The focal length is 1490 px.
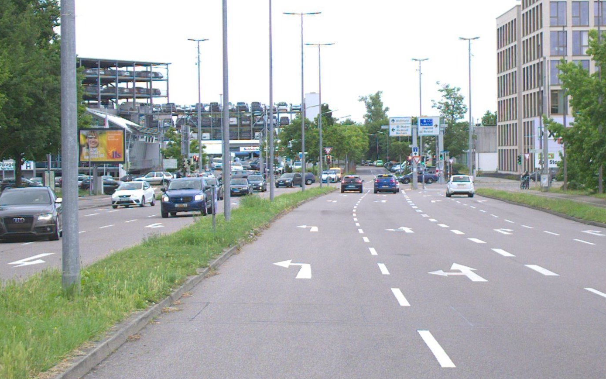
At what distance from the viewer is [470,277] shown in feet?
79.2

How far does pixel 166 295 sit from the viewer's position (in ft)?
56.2

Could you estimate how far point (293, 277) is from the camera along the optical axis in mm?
23292

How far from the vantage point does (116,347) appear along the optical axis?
507 inches

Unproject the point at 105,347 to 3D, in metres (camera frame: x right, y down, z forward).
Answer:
(-1.65, 1.32, 12.55)

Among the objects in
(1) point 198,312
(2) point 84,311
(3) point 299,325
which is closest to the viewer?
(2) point 84,311

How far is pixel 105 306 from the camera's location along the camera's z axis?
47.4ft

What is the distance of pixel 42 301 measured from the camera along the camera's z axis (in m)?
15.2

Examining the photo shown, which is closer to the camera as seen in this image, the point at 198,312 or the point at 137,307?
the point at 137,307

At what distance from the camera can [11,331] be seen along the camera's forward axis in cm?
1271

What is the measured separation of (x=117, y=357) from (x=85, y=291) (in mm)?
3890

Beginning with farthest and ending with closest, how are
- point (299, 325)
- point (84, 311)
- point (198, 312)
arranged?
point (198, 312) > point (299, 325) > point (84, 311)

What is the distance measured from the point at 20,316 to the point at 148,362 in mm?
1901

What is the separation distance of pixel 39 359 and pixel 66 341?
1.24m

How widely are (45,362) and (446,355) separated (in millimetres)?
4117

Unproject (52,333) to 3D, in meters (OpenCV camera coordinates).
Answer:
(-2.08, 1.18, 12.43)

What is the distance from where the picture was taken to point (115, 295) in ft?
54.0

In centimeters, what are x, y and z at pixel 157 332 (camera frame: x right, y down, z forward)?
(-145, 142, 1501)

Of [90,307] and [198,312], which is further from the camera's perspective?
[198,312]

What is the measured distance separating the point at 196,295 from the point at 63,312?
14.3 ft

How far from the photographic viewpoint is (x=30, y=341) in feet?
37.1

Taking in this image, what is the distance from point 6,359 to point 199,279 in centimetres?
996
